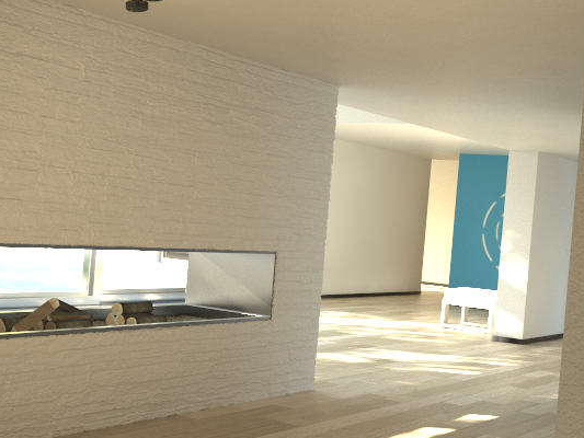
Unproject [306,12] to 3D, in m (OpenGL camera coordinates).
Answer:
(0.06, 0.86, -4.08)

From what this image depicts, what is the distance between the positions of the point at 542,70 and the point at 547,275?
215 inches

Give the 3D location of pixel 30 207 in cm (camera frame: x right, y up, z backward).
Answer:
(-113, 5, -436)

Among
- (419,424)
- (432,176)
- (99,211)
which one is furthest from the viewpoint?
(432,176)

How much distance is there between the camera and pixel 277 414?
212 inches

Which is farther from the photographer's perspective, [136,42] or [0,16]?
[136,42]

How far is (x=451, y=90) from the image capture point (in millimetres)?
5918

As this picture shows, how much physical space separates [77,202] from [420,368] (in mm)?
3732

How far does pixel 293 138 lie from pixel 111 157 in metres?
1.45

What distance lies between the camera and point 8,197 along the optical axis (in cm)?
426

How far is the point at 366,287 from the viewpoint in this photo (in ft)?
46.7

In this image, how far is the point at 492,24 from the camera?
3939mm

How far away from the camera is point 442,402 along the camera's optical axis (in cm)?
609

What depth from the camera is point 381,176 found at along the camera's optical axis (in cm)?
1438

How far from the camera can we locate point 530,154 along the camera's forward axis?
9614mm

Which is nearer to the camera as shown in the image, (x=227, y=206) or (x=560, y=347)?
(x=227, y=206)

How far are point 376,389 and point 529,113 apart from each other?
7.16ft

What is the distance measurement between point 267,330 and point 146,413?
1.03 m

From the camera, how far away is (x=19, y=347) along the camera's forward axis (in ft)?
14.3

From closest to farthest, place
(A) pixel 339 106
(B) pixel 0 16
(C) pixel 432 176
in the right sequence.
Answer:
(B) pixel 0 16 < (A) pixel 339 106 < (C) pixel 432 176

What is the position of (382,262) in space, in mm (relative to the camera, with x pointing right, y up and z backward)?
(1373, -653, -14577)

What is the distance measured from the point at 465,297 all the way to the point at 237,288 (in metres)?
5.08

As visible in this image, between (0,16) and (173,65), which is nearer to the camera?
(0,16)
